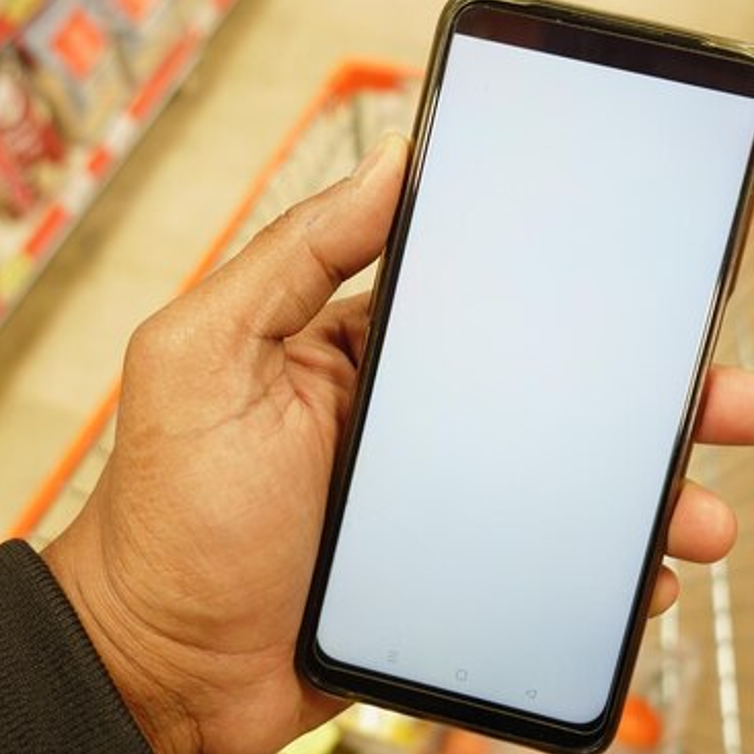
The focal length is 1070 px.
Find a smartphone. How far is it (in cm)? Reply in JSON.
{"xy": [533, 364], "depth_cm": 23.4}
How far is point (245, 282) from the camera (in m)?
0.227
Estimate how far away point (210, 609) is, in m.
0.230
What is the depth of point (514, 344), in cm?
23.3
